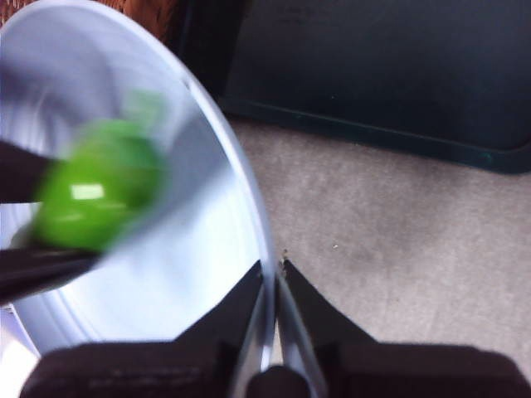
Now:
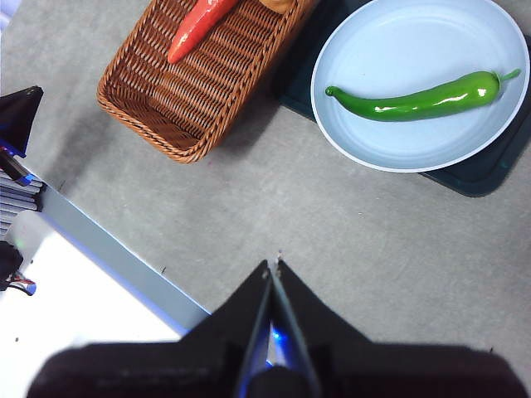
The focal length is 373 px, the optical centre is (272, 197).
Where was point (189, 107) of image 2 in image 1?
hidden
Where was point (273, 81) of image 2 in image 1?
hidden
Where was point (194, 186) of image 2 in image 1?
hidden
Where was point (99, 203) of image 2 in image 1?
hidden
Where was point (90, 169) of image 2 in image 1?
hidden
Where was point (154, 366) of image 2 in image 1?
on the gripper
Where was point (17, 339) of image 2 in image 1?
out of view
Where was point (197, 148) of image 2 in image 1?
hidden
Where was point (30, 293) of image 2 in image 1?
out of view
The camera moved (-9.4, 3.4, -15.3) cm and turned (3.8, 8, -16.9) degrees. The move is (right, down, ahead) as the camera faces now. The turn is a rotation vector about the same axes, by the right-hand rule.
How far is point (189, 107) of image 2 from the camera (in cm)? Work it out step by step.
Same point in image 1: hidden, so can't triangulate
Depth by eye ~ 47.7 cm
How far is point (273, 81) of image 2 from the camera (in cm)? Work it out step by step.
Same point in image 1: hidden, so can't triangulate
Depth by eye ~ 44.8 cm
